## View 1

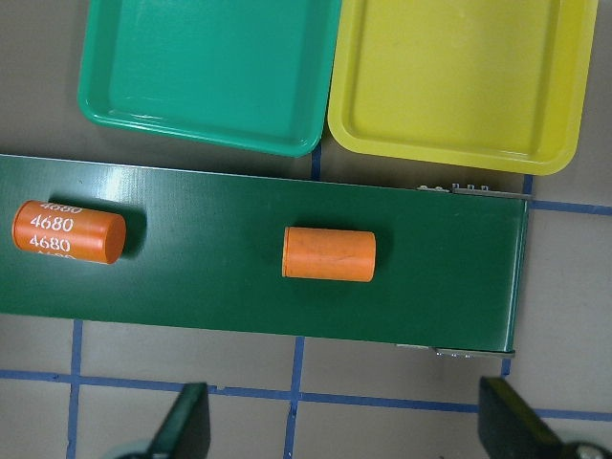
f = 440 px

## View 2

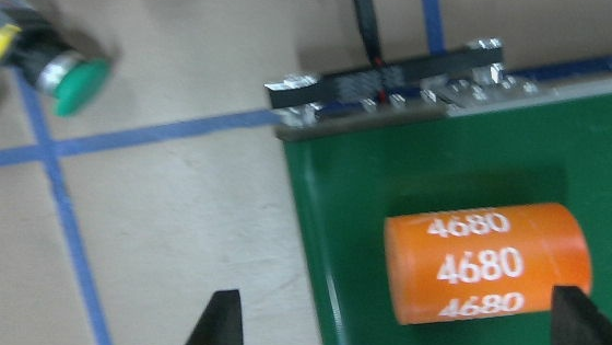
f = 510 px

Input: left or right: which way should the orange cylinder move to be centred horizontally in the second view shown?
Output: Left.
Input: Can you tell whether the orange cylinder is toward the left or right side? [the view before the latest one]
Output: Left.
